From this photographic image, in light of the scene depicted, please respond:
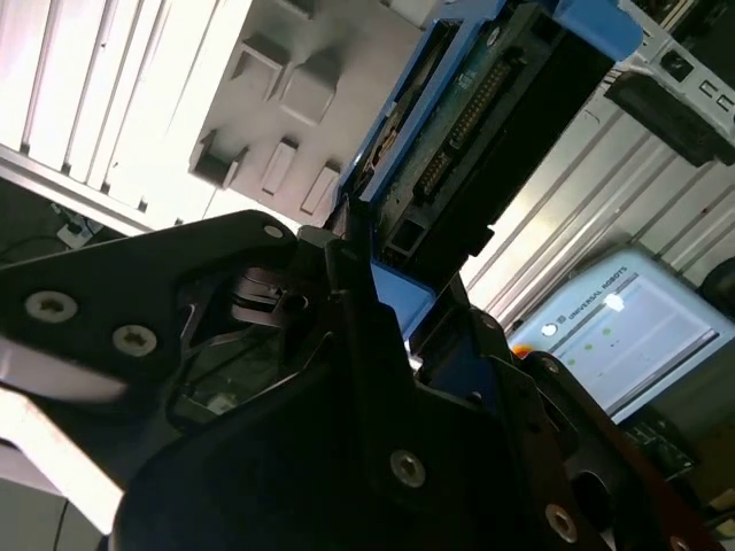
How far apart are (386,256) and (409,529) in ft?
0.257

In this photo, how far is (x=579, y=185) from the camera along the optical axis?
1.547 ft

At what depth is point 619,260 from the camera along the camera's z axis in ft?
1.557

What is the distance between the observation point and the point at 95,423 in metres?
0.064

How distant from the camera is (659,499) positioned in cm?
8.8

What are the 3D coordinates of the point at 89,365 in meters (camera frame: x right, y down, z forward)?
(-0.037, 0.013, 0.061)

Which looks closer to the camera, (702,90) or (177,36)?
(702,90)

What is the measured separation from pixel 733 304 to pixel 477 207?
572mm

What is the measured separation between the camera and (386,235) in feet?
0.428

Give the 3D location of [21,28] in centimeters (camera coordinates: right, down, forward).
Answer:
(-30.0, -21.4, 39.4)

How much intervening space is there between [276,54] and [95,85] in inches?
7.00

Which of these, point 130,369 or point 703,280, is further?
point 703,280

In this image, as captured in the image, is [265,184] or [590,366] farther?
[590,366]

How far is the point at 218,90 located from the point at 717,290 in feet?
1.935

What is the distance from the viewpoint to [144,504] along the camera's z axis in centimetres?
5.2

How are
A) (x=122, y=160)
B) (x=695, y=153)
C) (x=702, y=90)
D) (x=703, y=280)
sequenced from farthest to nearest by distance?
1. (x=703, y=280)
2. (x=122, y=160)
3. (x=695, y=153)
4. (x=702, y=90)

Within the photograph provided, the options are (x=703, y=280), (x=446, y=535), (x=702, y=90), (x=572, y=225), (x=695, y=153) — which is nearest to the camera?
(x=446, y=535)

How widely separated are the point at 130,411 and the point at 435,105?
116 mm

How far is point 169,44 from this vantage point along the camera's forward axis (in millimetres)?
401

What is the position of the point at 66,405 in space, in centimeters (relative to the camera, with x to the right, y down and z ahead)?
(-4.2, 1.9, 6.4)

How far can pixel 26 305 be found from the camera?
6.4cm

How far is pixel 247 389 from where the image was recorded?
170.8 centimetres

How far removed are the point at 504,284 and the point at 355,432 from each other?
496 millimetres
